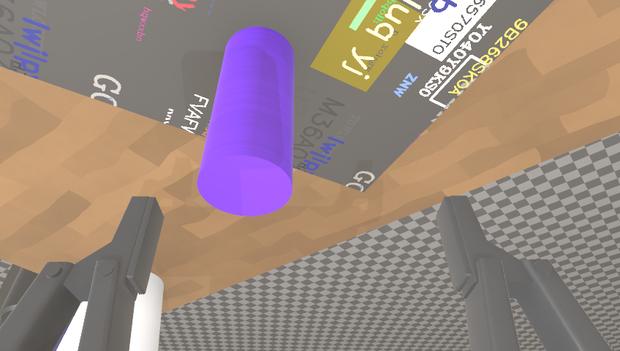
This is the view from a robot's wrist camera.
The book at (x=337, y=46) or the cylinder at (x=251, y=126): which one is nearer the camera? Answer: The cylinder
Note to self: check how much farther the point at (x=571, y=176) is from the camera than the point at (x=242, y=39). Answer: Approximately 115.0 centimeters
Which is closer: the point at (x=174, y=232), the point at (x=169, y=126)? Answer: The point at (x=169, y=126)
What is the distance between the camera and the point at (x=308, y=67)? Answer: Approximately 20.3 centimeters
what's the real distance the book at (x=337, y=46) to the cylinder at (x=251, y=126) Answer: Approximately 7.4 centimeters
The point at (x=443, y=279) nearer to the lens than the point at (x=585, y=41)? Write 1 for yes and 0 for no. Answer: 0
